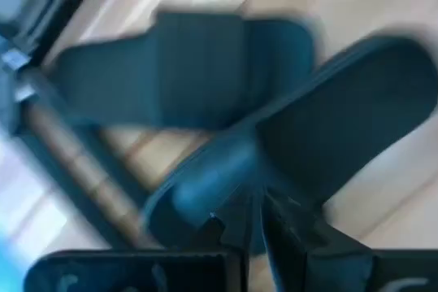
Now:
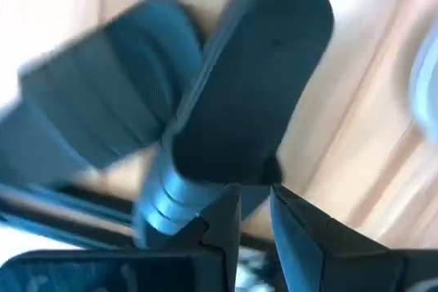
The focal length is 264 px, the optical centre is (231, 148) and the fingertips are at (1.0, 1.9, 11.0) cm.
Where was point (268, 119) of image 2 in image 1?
[342, 158]
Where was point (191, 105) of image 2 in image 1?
[287, 102]
